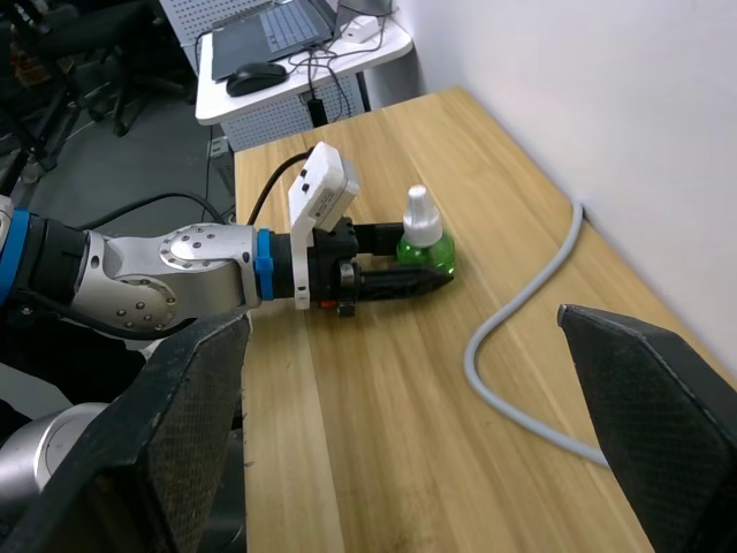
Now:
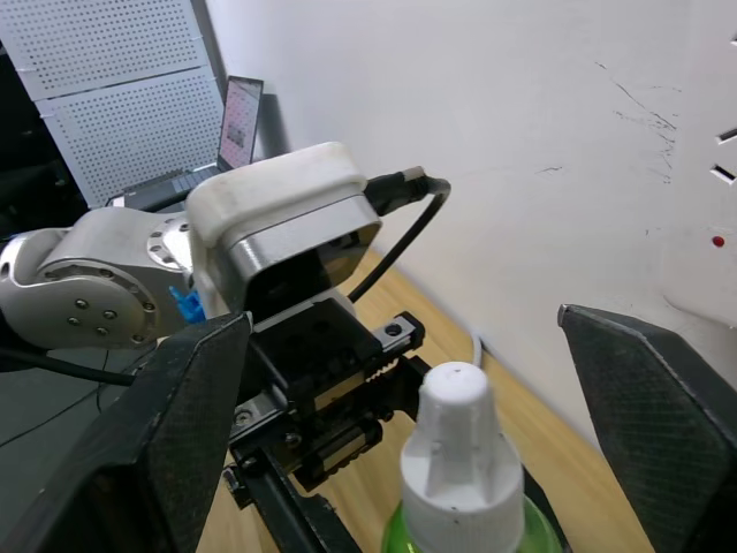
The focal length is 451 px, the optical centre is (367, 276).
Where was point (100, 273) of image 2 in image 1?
moved
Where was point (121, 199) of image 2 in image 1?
[209, 37]
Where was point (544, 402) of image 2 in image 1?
[644, 283]
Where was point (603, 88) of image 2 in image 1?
out of view
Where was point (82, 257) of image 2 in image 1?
moved
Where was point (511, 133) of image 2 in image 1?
out of view
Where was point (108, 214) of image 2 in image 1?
moved
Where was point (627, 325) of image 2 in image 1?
on the gripper
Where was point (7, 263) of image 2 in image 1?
moved
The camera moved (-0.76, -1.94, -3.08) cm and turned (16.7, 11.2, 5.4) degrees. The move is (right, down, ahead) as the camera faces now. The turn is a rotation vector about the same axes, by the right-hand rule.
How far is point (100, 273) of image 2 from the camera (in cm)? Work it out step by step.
Match in image 1: it moved, so can't triangulate
Estimated depth ≈ 20.5 cm
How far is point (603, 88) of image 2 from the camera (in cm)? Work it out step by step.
Match in image 1: out of view, so can't triangulate
Estimated depth ≈ 21.7 cm
